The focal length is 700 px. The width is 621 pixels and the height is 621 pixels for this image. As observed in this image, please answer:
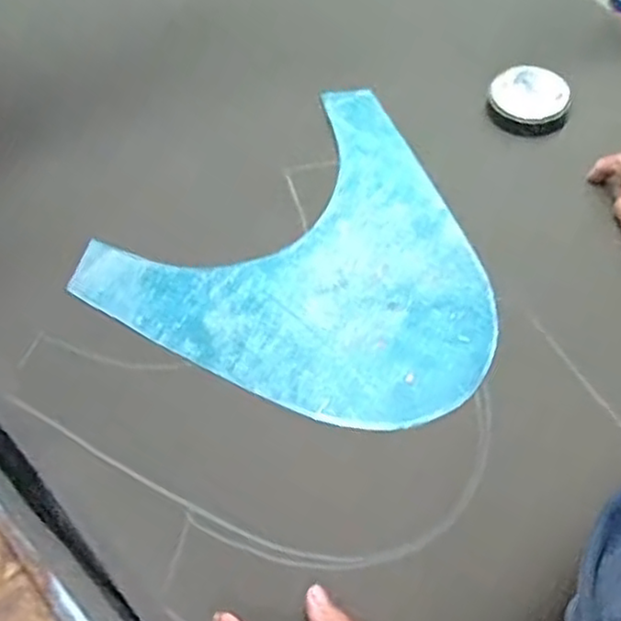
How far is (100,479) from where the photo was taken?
1.681 ft

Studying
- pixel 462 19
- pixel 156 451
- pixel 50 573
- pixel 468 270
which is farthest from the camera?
pixel 462 19

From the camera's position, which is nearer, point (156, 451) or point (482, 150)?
point (156, 451)

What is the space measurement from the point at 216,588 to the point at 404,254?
31.2 cm

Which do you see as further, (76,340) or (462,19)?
(462,19)

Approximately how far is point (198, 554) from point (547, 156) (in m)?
0.609

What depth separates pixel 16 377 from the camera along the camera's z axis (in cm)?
55.6

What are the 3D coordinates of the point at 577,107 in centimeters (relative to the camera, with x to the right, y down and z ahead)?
(29.9, -22.8, 77.9)

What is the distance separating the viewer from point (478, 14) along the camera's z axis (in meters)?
0.792

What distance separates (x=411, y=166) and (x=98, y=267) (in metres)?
0.299

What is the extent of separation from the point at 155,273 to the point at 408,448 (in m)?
0.260

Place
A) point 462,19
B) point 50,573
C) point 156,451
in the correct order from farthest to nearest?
point 462,19, point 156,451, point 50,573

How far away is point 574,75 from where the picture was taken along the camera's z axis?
76.6cm

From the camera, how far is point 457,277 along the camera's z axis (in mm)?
593

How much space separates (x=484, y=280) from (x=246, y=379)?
0.217 m

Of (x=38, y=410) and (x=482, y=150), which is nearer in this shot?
(x=38, y=410)

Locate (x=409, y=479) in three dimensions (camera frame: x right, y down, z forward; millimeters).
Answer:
(77, 133, 539)

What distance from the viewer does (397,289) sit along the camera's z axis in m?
0.586

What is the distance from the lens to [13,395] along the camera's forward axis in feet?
1.791

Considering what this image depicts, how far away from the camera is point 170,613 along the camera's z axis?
18.13 inches

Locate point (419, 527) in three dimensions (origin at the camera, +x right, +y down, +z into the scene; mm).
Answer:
(83, 166, 526)

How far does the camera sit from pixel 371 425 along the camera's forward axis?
0.527 metres

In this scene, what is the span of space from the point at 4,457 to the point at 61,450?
42 mm
